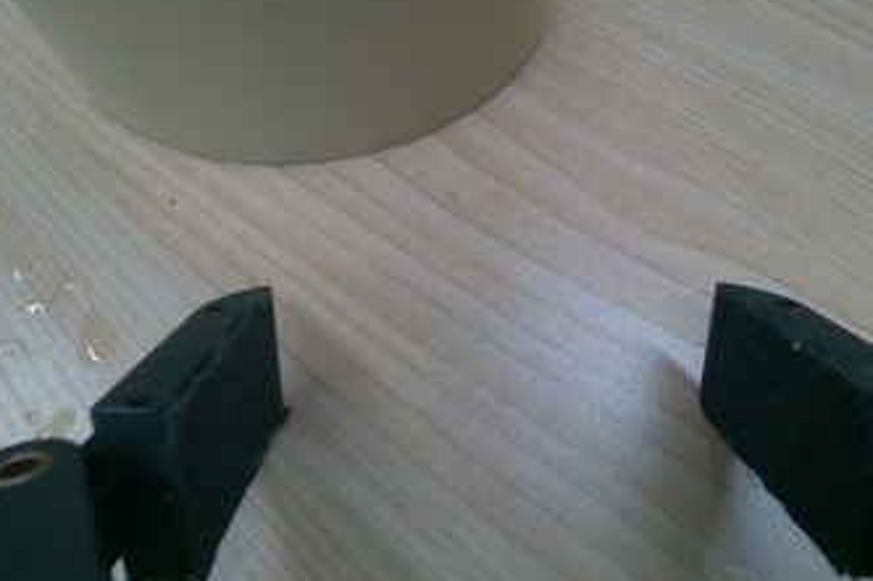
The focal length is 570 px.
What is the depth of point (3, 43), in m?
0.150
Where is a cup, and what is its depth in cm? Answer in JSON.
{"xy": [272, 61], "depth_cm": 10.3}
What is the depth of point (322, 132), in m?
0.120
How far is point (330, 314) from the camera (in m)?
0.110
